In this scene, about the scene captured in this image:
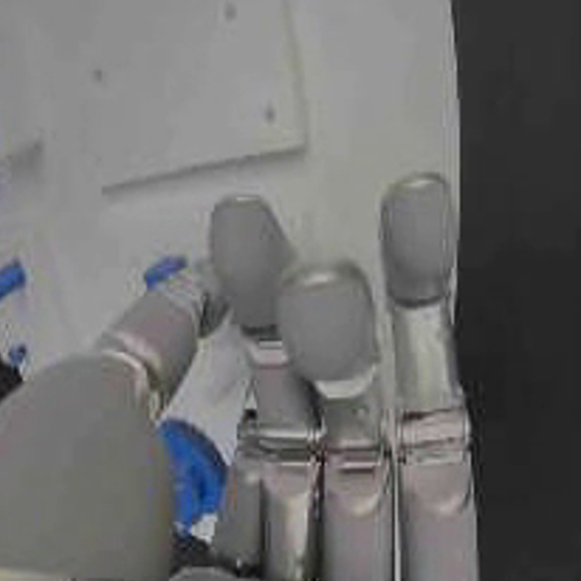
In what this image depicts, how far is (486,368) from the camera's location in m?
0.14

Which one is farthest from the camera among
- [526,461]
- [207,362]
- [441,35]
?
[207,362]

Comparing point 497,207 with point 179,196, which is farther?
point 179,196

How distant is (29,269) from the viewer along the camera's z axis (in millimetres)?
217

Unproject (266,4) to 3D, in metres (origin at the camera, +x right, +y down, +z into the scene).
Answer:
(-0.004, -0.074, 0.113)

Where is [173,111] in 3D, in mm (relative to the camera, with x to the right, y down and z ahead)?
(-43, -57, 138)

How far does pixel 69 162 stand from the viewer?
17.8 centimetres

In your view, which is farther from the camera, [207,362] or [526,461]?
[207,362]

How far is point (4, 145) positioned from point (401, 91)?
201mm

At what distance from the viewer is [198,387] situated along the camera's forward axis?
0.20m

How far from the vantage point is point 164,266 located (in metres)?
0.15

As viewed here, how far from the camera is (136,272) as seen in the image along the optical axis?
18.3 centimetres

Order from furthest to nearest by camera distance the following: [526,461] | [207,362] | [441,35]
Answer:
[207,362]
[526,461]
[441,35]

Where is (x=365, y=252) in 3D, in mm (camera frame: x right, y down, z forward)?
(27, -11, 137)

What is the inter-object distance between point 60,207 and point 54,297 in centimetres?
5.7

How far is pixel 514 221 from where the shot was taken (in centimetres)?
11.5

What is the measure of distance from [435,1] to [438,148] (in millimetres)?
35

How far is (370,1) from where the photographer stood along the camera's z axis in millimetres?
108

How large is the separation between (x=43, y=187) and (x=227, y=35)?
0.487 ft

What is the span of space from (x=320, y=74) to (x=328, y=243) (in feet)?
0.16

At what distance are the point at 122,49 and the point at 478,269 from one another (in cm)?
15.0

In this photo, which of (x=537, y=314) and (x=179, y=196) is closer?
(x=537, y=314)

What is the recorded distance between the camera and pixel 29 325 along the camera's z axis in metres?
0.25
